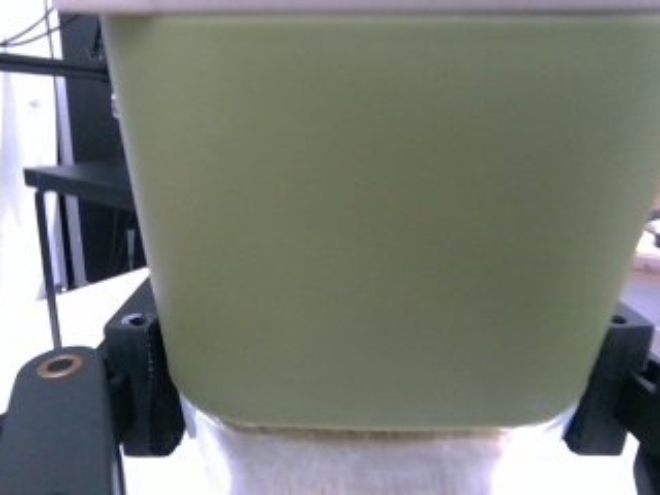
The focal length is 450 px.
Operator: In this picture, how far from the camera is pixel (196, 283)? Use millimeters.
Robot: 57 millimeters.
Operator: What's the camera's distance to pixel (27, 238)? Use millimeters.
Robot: 1605 millimeters.
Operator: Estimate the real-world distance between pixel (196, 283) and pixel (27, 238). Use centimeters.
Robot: 189.9 centimeters.
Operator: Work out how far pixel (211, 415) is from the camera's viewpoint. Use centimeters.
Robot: 6.8 centimeters.
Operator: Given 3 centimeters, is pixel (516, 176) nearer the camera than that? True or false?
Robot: False.
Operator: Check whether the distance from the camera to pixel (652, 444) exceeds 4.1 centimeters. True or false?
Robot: True.
